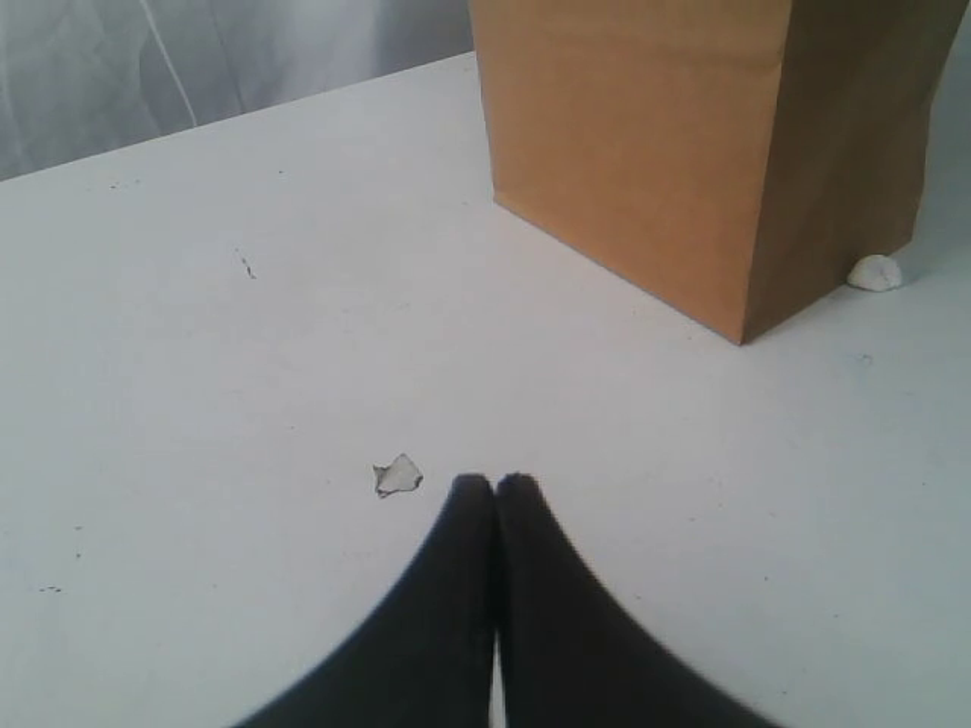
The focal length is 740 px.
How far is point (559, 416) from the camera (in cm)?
34.0
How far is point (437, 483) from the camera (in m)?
0.317
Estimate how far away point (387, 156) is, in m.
0.586
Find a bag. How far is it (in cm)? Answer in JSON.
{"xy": [725, 150], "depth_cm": 30.9}
